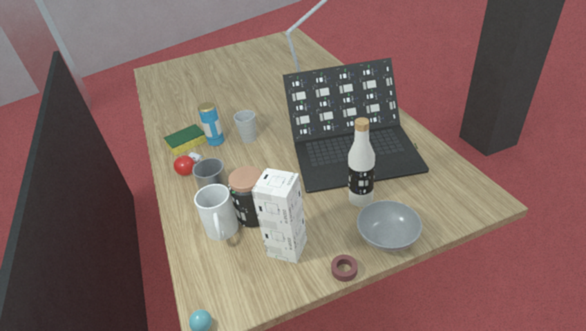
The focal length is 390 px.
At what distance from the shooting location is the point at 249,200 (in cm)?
86.5

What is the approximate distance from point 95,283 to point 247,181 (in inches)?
24.27

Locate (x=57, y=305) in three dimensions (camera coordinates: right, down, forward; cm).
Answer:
(-51.5, 30.8, 84.5)

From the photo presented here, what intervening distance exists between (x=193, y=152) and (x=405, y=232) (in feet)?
2.127

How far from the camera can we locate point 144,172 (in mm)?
2277

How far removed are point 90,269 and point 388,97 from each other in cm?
100.9

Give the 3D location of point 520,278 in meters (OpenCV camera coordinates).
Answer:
(0.890, 0.443, 1.512)

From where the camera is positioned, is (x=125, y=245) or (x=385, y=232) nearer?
(x=385, y=232)

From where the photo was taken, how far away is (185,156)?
42.87 inches

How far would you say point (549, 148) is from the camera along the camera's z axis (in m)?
2.075

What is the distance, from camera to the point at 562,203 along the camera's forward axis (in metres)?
1.776

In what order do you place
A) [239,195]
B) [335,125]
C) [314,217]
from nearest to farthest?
[239,195]
[314,217]
[335,125]

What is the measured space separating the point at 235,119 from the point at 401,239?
0.607 m

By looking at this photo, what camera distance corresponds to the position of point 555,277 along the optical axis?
149.9 centimetres

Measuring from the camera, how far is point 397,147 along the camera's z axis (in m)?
1.089

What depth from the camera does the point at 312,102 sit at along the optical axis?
115.3 centimetres

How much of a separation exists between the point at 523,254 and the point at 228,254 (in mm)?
1322

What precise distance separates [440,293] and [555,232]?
2.021 ft

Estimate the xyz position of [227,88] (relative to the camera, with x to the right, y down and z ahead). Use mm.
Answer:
(-253, -299, 1496)

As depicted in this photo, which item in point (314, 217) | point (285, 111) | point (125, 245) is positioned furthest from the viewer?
point (125, 245)

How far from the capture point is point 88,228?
3.970 ft

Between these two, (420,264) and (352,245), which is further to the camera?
(420,264)

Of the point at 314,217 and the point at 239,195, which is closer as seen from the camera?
the point at 239,195
